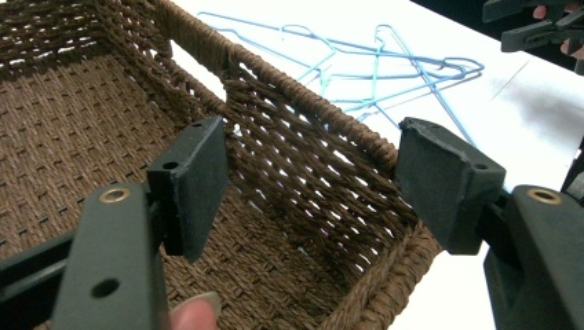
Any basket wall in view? Yes
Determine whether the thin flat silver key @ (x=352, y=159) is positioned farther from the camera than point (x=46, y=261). I can't see the thin flat silver key here.
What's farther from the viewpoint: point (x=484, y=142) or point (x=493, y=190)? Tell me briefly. Point (x=484, y=142) is further away.
